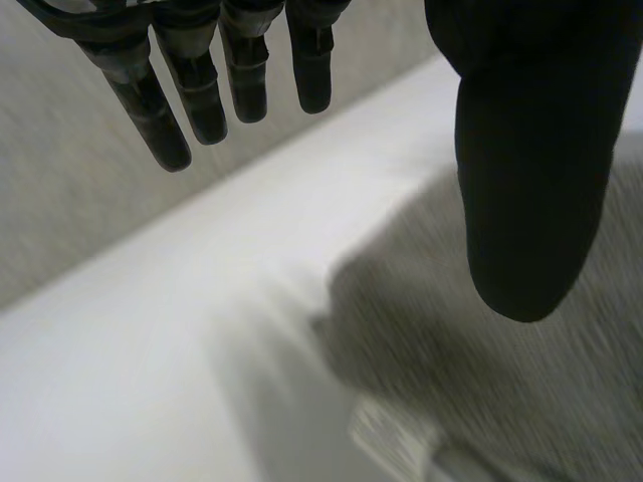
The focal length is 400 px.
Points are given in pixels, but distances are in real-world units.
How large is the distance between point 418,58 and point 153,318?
704mm

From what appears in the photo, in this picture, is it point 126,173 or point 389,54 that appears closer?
point 126,173

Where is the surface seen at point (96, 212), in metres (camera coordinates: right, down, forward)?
(-0.338, -0.048, 0.587)

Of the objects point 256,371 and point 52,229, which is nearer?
point 256,371

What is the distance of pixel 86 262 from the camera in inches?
23.40

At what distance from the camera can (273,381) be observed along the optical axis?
0.30m

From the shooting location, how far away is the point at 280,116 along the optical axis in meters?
0.69

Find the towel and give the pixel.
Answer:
[502,392]

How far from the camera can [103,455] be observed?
0.30m

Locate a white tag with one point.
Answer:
[398, 442]

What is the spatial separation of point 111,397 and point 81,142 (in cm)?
38.0

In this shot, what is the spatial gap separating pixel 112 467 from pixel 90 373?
0.13 meters

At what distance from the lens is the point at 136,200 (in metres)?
0.61

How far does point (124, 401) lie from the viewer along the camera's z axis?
1.098 feet

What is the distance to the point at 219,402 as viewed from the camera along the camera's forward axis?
0.30 metres

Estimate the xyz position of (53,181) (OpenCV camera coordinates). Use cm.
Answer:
(-37.8, -8.9, 55.0)

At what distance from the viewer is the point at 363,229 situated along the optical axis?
16.22 inches

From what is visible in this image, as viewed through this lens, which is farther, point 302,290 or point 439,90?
point 439,90

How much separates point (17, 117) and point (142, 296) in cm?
29.8
